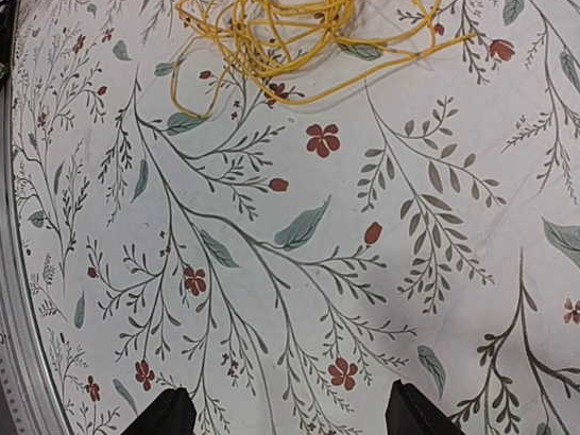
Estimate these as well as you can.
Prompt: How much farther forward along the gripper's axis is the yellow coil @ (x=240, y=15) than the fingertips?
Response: around 6 inches

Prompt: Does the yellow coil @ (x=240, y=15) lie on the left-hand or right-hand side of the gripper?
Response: left

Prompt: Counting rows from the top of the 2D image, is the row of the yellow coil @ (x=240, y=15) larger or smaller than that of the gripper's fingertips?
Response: smaller

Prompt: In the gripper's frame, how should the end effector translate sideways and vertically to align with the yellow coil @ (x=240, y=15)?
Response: left 1 inch and up 5 inches

